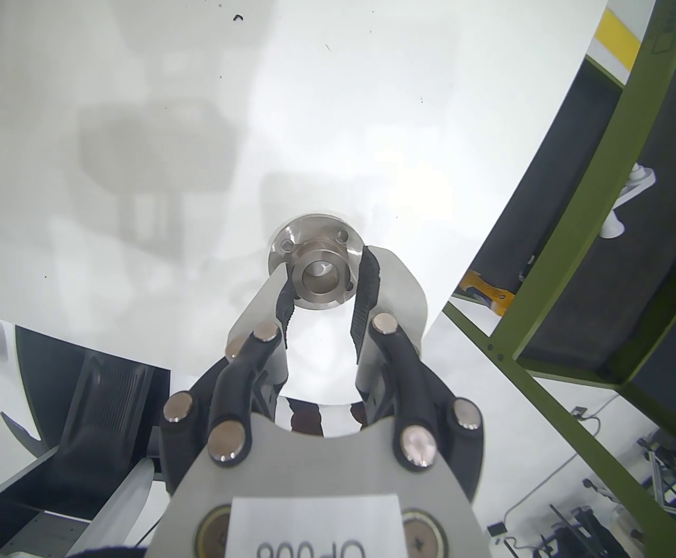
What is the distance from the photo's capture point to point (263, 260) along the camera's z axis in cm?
14.6

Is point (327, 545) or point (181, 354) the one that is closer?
point (327, 545)

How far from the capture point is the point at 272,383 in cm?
8.5

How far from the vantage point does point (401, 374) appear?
0.072m

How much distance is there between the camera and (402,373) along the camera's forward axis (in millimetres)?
72

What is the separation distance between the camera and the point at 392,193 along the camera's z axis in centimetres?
13.7

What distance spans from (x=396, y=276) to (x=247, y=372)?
0.066 metres

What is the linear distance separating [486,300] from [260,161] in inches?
27.68

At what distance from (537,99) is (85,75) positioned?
22.3 cm

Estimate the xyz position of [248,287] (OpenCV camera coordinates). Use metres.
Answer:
(-0.048, 0.010, 0.152)

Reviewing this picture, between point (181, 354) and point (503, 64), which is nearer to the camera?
point (503, 64)

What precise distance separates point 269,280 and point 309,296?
0.026 m

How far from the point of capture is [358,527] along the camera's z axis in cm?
4.4

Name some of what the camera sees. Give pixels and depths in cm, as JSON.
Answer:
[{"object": "round metal flange", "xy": [317, 238], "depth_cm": 13.4}]

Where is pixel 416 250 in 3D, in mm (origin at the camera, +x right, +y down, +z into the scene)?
(53, -13, 151)

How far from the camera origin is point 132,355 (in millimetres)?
164

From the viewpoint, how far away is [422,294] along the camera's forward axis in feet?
0.330

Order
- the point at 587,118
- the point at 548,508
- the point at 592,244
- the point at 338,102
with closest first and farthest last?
the point at 338,102
the point at 592,244
the point at 587,118
the point at 548,508
